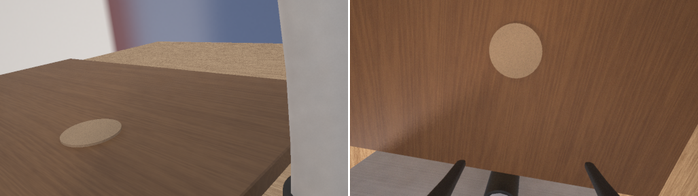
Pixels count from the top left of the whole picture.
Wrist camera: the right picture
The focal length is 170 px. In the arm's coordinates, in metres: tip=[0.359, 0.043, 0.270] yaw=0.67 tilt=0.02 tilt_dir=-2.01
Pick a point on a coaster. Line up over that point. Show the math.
Coaster: at (515, 50)
Spot straight below the gripper: (528, 76)
Gap right in the picture: about -0.026 m
Gap up in the picture: about 0.049 m
Picture right, in the arm's axes = (cos(yaw), sin(yaw)) = (cos(0.67), sin(0.67)) = (0.784, 0.621)
Picture up, in the arm's axes = (-sin(yaw), cos(yaw)) = (-0.621, 0.784)
Move = gap right * picture right + gap up * picture up = -0.026 * (0.784, 0.621) + 0.049 * (-0.621, 0.784) = (-0.051, 0.022) m
Goal = tip + move = (0.359, 0.043) + (-0.051, 0.022) = (0.308, 0.065) m
Distance to move = sqrt((-0.051)^2 + 0.022^2) = 0.056 m
Lined up already (within 0.02 m)? 0.056 >= 0.02, so no
